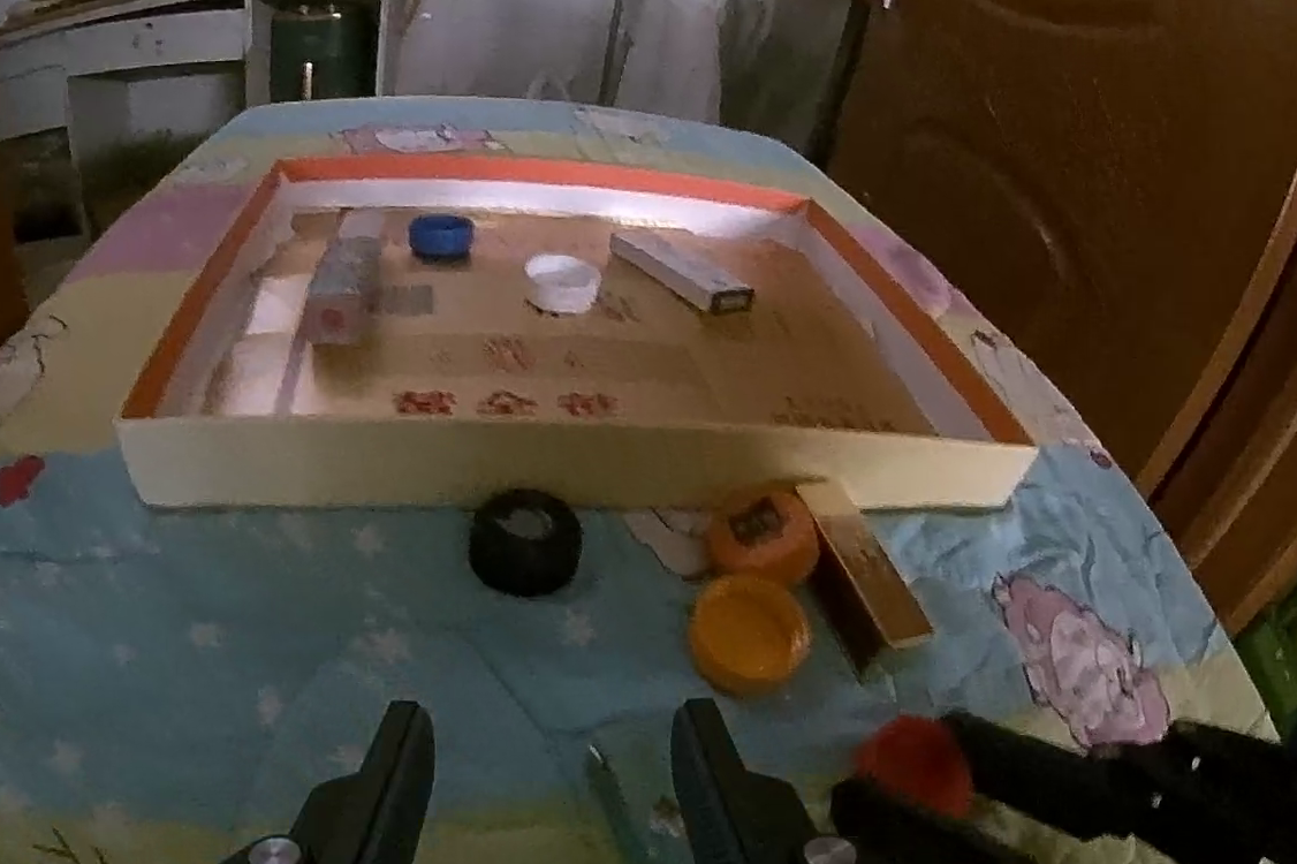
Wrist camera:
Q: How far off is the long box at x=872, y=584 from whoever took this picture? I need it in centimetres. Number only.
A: 17.7
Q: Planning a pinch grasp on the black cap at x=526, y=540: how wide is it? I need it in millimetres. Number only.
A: 30
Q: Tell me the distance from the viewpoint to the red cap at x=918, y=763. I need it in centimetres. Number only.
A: 14.3
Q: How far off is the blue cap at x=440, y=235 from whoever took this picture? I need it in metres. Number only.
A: 0.294
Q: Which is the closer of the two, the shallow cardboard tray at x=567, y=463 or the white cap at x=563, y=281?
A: shallow cardboard tray
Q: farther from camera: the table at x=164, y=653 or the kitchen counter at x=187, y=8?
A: kitchen counter
